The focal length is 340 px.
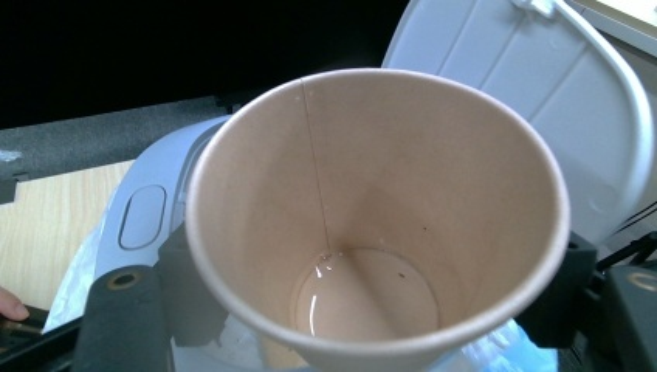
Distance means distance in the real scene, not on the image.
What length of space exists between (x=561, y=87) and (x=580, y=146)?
23 millimetres

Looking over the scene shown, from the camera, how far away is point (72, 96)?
4.332ft

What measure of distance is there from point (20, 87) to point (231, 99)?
0.753 metres

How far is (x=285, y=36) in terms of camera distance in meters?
1.355

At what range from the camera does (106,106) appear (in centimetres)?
140.1

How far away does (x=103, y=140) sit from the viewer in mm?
1434

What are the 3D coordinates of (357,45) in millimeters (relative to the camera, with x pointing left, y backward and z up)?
(-127, -1463, 608)

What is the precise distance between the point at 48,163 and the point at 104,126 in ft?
0.866

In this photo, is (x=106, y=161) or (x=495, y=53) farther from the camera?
(x=106, y=161)

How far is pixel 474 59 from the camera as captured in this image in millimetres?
156

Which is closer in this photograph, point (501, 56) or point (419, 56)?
point (501, 56)

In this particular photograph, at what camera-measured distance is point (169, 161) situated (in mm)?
206

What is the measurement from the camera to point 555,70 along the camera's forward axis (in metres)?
0.120

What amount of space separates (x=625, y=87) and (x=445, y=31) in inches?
3.75

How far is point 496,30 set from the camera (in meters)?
0.144

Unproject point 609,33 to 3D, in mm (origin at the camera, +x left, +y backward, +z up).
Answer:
(-928, -1103, 502)

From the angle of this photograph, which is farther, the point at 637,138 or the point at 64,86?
the point at 64,86
